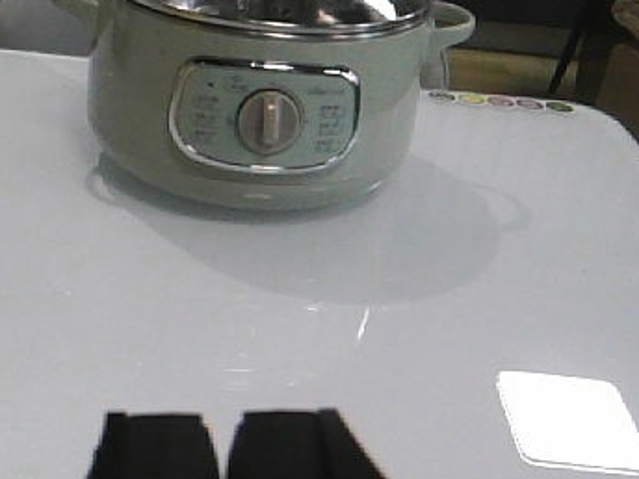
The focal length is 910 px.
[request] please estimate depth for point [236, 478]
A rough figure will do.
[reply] Depth: 4 in.
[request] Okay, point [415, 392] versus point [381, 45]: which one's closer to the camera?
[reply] point [415, 392]
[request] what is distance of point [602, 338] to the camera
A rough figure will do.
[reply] 23 in from the camera.
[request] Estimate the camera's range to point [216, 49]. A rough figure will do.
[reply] 22 in.
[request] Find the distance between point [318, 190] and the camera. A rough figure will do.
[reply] The camera is 24 in from point [318, 190].
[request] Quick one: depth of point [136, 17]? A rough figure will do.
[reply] It's roughly 22 in from the lens.
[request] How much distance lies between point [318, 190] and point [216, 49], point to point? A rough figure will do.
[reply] Approximately 5 in.
